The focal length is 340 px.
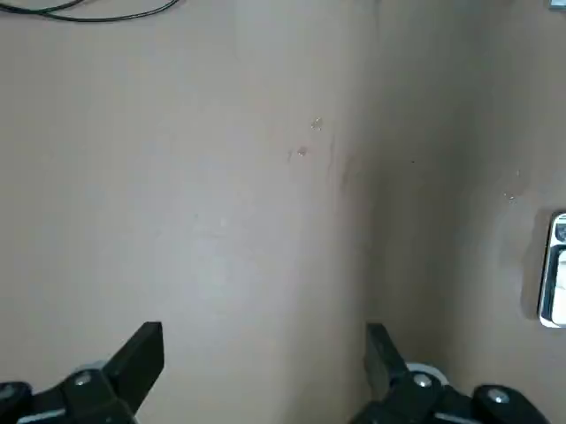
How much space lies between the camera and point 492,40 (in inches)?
22.19

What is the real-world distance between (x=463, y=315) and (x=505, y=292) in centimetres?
8.4

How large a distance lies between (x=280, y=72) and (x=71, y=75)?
1.194 ft

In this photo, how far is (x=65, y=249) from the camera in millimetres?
629

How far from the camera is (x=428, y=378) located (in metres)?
0.094

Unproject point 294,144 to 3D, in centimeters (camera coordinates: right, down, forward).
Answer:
(1.6, -12.6, 59.5)

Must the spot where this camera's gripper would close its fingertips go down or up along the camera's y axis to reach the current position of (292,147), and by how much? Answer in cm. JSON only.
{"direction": "up", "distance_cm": 17.0}

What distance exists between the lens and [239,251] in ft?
2.041

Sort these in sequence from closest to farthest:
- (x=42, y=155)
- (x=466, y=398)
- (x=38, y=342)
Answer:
(x=466, y=398) < (x=42, y=155) < (x=38, y=342)

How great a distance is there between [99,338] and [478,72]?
833mm

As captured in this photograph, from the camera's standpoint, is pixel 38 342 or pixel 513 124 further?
pixel 38 342

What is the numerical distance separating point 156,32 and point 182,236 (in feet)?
1.160

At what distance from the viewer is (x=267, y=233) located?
0.617 m

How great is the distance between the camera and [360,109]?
58.4 centimetres

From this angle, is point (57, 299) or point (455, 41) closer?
point (455, 41)

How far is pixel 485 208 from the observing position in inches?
23.61

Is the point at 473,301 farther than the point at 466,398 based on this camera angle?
Yes

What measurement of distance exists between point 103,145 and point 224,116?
22.3 cm

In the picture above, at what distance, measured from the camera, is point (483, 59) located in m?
0.568

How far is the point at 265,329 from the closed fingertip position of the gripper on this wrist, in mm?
510

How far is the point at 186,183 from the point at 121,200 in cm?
12.3

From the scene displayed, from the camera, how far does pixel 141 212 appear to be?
61.7 cm

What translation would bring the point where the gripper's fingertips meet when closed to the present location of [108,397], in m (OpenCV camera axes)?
(-0.034, -0.007, -0.074)

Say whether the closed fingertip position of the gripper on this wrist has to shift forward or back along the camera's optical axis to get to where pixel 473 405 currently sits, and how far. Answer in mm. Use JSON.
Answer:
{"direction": "back", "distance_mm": 63}

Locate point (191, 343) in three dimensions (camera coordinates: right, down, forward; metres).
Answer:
(-0.176, 0.239, 0.647)

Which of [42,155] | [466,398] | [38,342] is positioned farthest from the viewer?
[38,342]

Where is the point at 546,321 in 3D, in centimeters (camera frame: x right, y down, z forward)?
(46.6, 18.7, 60.4)
